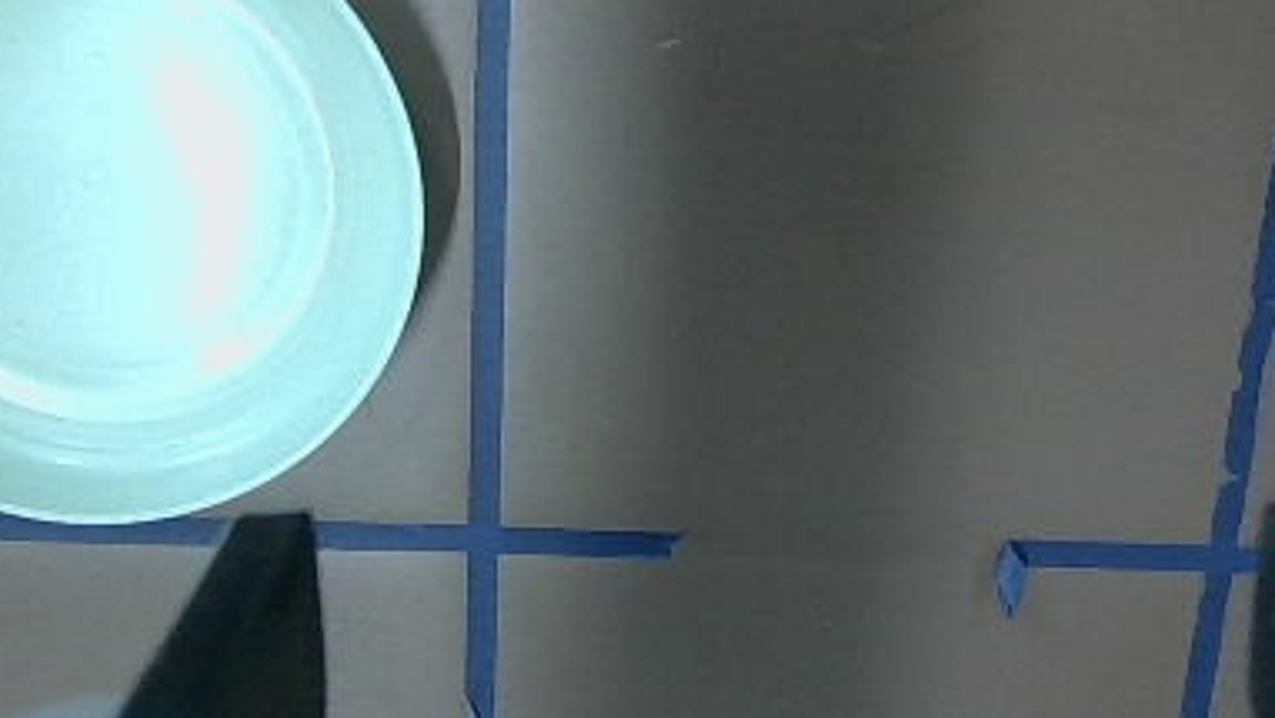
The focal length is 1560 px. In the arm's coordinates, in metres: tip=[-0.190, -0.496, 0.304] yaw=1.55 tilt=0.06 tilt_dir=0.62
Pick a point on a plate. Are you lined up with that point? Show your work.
Plate: pixel (78, 178)
Where the gripper would land: (693, 38)
Gap right in the picture: about -0.179 m
Gap up in the picture: about -0.037 m
Picture right, in the arm's axes = (cos(yaw), sin(yaw)) = (cos(1.55), sin(1.55)) = (0.021, 1.000)
Picture up, in the arm's axes = (-sin(yaw), cos(yaw)) = (-1.000, 0.021)
Move = gap right * picture right + gap up * picture up = -0.179 * (0.021, 1.000) + (-0.037) * (-1.000, 0.021) = (0.033, -0.180) m
Goal = tip + move = (-0.190, -0.496) + (0.033, -0.180) = (-0.157, -0.676) m
Length of the move = sqrt(0.033^2 + (-0.180)^2) = 0.183 m
Lined up (within 0.02 m)? 0.183 >= 0.02, so no
